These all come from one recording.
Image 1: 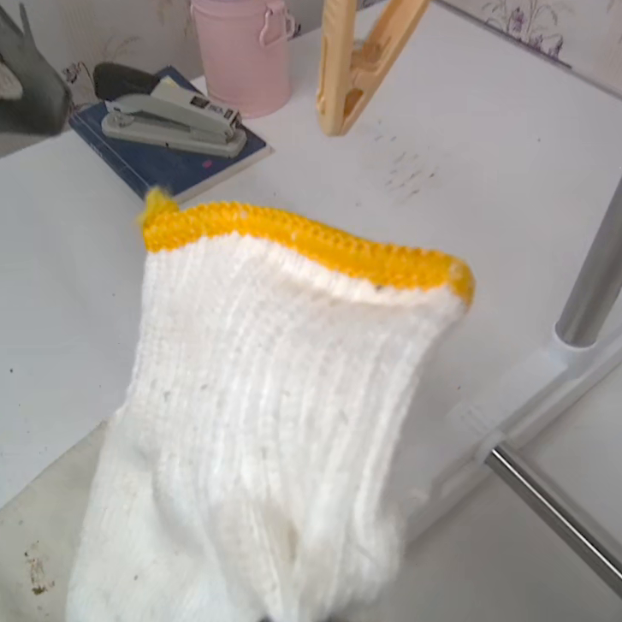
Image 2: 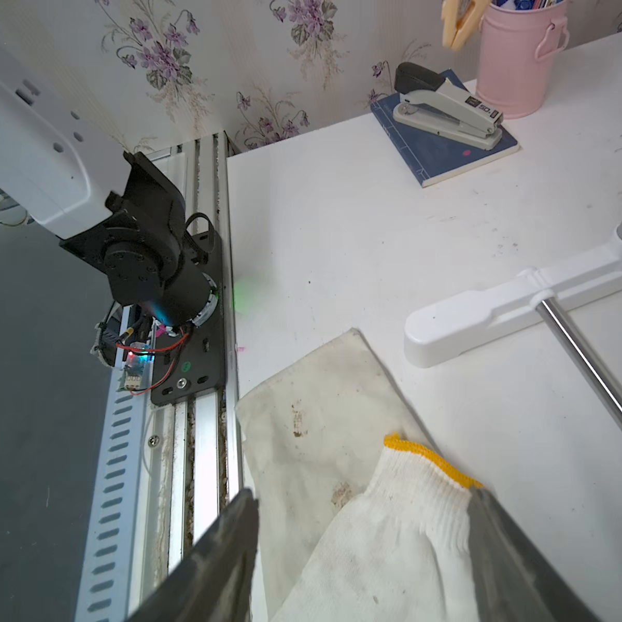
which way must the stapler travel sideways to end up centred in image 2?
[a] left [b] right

a

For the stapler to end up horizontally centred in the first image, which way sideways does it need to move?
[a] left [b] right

b

